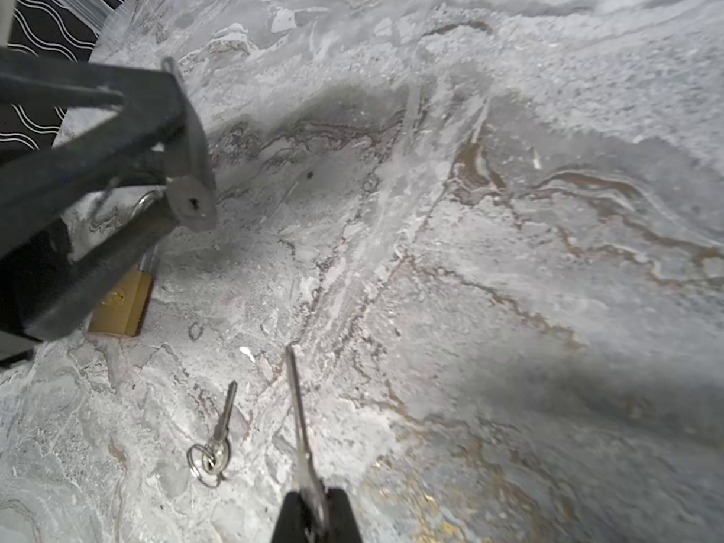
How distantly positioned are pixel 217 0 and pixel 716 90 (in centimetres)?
41.5

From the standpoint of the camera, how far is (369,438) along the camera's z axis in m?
0.161

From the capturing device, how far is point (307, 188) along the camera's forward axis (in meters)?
0.231

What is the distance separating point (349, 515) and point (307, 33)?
0.297 meters

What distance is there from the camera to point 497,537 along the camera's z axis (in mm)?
129

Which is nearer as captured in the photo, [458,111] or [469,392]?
[469,392]

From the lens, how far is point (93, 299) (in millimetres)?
126

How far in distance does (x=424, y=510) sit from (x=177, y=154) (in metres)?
0.137

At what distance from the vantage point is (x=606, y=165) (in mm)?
156

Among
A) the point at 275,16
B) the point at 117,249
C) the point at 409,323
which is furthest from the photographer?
the point at 275,16

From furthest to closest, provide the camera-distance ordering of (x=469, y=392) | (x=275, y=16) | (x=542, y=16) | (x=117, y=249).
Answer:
(x=275, y=16) > (x=542, y=16) > (x=469, y=392) > (x=117, y=249)

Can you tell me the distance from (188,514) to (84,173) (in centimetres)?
17.3

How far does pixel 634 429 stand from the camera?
124 mm

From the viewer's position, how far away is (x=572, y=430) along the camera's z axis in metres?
0.131

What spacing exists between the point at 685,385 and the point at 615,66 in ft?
0.370

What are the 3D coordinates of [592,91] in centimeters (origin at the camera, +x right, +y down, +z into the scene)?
(8.8, -6.4, 16.8)

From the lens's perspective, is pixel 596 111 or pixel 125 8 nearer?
pixel 596 111

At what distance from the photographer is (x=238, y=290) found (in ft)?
0.758

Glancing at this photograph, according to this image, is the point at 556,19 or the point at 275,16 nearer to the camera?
the point at 556,19

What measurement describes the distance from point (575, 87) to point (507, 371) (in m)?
0.110

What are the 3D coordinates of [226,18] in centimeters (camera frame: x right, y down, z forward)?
(-13.1, -22.4, 37.2)

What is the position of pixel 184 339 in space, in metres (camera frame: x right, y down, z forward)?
(-0.114, 0.041, 0.240)

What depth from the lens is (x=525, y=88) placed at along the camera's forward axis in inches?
7.22
